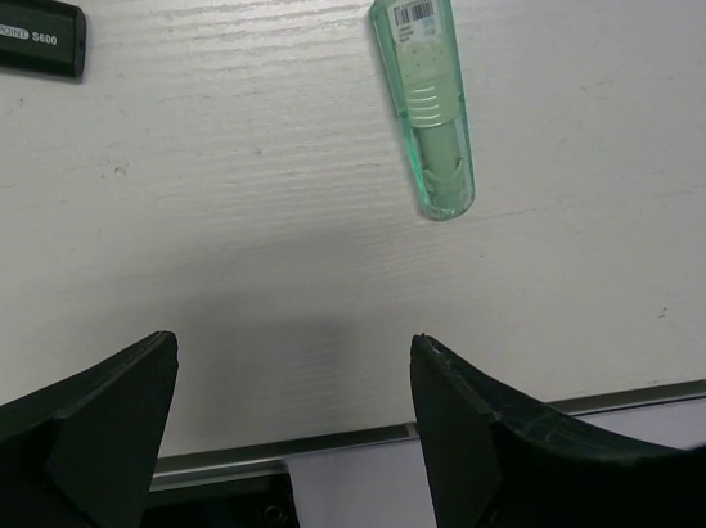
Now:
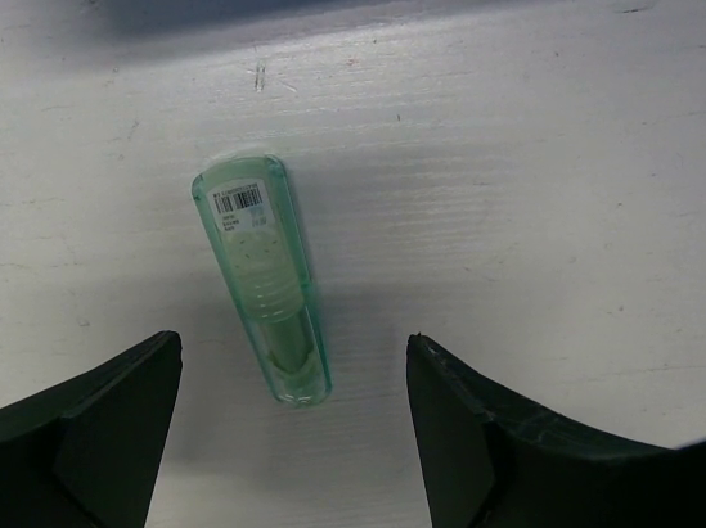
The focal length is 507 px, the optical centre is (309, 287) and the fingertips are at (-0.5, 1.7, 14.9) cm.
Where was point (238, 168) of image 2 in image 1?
out of view
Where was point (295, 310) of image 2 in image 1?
[451, 115]
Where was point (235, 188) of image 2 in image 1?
[413, 1]
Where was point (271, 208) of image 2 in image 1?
[440, 20]
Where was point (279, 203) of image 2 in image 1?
[445, 17]
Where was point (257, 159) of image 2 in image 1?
out of view
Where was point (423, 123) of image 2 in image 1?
out of view
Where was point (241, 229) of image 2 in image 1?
[414, 39]
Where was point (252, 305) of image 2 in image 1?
[417, 110]
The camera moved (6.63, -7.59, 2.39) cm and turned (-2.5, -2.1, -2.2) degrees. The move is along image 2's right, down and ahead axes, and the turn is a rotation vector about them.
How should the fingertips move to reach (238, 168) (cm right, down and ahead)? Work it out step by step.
Same point in image 1: out of view, so can't triangulate
Depth by eye ~ 14.2 cm
Right of the camera = (x - centre x) * depth / focal length = (238 - 309) * 14.2 / 507 = -2.0 cm
Down from the camera = (y - centre y) * depth / focal length = (168 - 287) * 14.2 / 507 = -3.3 cm
From the fingertips = (right, down, depth) - fingertips = (-2.0, -3.3, 14.2) - (-0.5, 1.7, 14.9) = (-1.5, -5.0, -0.7) cm
Between the fingers? no
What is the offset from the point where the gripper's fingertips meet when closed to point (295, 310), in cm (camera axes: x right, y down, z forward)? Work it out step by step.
Same point in image 1: (451, 115)
Lens distortion: small
With the camera's turn undone = (451, 115) rotated by (2.5, 2.1, 2.2) degrees = (481, 94)
Shift in y = 94 - 310 = -216 px
Pixels from centre = 94 - 287 = -193 px
Depth = (focal length * move down - pixels from centre * move ahead) / shift = (507 * (-7.59) - (-193) * 2.39) / (-216) = (-3848.13 - (-461.27)) / (-216) = -3386.86 / (-216) = 15.7 cm
Right of the camera = (x - centre x) * depth / focal length = (295 - 309) * 15.7 / 507 = -0.4 cm
Down from the camera = (y - centre y) * depth / focal length = (310 - 287) * 15.7 / 507 = 0.7 cm
From the fingertips = (right, down, depth) - fingertips = (-0.4, 0.7, 15.7) - (-0.5, 1.7, 14.9) = (0.1, -1.0, 0.8) cm
Between the fingers? maybe
